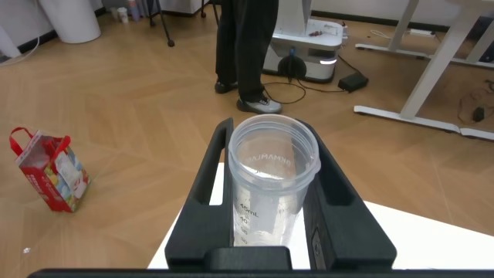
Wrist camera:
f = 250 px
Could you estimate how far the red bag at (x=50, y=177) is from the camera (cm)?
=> 90.0 cm
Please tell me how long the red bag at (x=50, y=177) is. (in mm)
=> 347 mm
